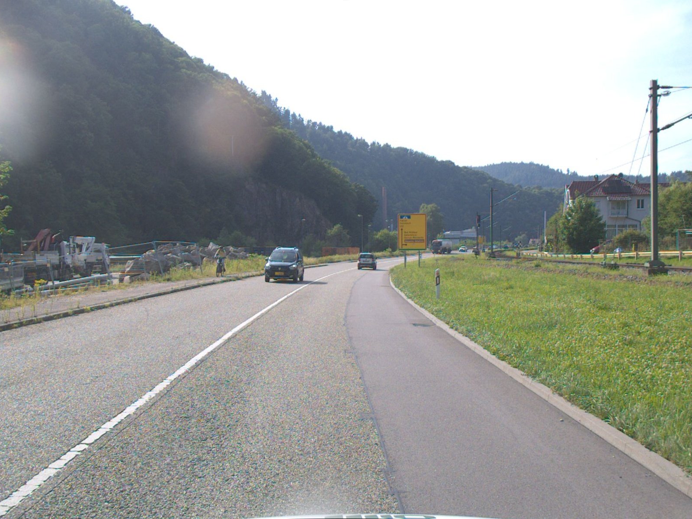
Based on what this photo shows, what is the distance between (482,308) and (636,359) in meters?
8.14

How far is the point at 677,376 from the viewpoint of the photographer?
753cm

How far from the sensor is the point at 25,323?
1387 centimetres

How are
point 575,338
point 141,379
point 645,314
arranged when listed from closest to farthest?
point 141,379
point 575,338
point 645,314

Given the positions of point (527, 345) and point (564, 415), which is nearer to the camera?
point (564, 415)

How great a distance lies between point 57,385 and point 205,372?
1826 mm

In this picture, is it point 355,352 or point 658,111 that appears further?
point 658,111

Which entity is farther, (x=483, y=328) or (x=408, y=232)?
(x=408, y=232)

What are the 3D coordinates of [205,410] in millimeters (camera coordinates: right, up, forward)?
(-1428, -1461, 7092)

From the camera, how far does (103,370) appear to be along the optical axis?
9.33 metres

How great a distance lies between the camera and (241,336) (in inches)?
529

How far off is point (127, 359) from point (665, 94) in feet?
80.7

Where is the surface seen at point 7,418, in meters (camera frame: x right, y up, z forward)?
(-3.15, -1.41, 6.49)

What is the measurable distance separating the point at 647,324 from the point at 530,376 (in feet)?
15.8

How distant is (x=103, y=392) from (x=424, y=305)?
13.5 metres

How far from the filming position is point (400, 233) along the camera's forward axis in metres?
60.8

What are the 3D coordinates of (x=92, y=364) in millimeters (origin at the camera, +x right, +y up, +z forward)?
(-3521, -1390, 9688)

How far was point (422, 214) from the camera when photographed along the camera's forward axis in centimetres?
6045

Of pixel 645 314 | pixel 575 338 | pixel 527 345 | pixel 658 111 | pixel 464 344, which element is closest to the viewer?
pixel 527 345

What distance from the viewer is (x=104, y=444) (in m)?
5.72

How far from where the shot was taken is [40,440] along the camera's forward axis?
5.74 m

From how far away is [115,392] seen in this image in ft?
25.8

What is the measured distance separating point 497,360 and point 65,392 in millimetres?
5886
